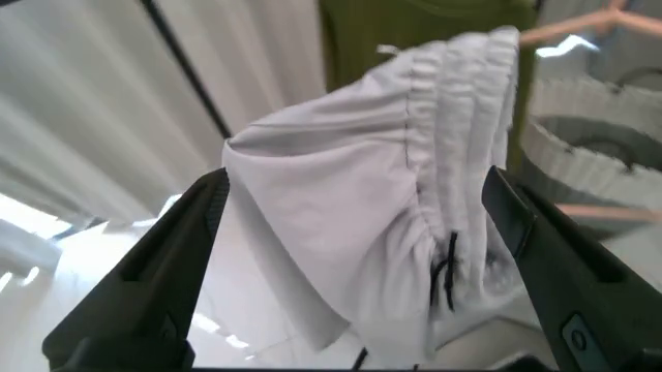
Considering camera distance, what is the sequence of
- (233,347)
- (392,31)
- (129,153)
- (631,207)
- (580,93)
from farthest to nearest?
1. (129,153)
2. (233,347)
3. (580,93)
4. (631,207)
5. (392,31)

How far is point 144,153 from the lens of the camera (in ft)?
4.577

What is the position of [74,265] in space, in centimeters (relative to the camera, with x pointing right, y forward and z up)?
(-119.9, 156.3, -36.6)

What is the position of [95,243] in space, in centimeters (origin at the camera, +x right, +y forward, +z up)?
(-113.2, 160.9, -27.0)

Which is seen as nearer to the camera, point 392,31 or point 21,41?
point 392,31

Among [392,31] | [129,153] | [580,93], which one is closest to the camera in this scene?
[392,31]

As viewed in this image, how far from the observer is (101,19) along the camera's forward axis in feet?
3.249

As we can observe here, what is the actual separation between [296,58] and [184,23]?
42.1cm

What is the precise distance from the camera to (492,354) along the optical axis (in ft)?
2.669

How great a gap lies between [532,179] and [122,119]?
1453mm

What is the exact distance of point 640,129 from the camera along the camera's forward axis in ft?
3.323

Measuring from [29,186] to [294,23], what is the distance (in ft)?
4.035

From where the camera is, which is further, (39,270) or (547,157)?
(39,270)

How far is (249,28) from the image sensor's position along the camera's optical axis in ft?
3.775

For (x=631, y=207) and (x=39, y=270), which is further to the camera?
(x=39, y=270)

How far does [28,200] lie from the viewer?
1.359m

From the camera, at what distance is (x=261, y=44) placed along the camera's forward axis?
1.208 meters

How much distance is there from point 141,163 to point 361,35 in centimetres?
116.8

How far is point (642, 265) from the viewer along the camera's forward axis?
42.52 inches

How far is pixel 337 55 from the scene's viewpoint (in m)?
0.763

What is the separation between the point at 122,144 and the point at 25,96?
0.330 meters

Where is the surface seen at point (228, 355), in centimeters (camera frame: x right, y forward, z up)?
(-35.7, 118.3, -60.0)

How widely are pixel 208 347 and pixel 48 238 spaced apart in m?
1.012
